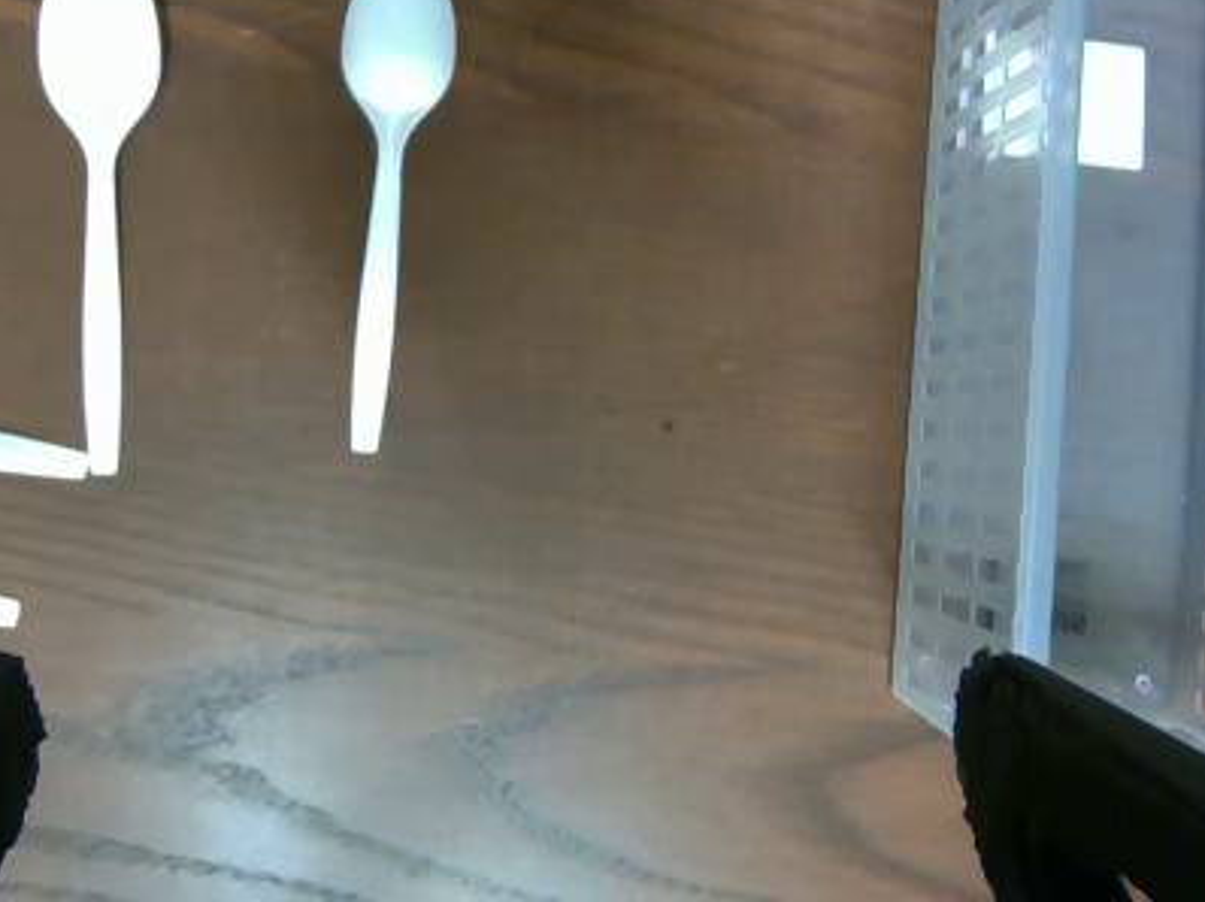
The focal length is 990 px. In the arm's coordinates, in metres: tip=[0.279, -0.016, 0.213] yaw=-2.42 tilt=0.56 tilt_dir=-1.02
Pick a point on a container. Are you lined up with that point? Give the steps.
Container: at (1176, 497)
Going straight down, the gripper lands at: (410, 526)
Gap right in the picture: about 0.267 m
Gap up in the picture: about 0.010 m
Picture right, in the arm's axes = (cos(yaw), sin(yaw)) = (cos(-2.42), sin(-2.42)) = (-0.751, -0.661)
Picture up, in the arm's axes = (-sin(yaw), cos(yaw)) = (0.661, -0.751)
Move = gap right * picture right + gap up * picture up = 0.267 * (-0.751, -0.661) + 0.010 * (0.661, -0.751) = (-0.194, -0.184) m
Goal = tip + move = (0.279, -0.016) + (-0.194, -0.184) = (0.085, -0.200) m
Length of the move = sqrt((-0.194)^2 + (-0.184)^2) = 0.267 m
Lined up (within 0.02 m)? 0.267 >= 0.02, so no
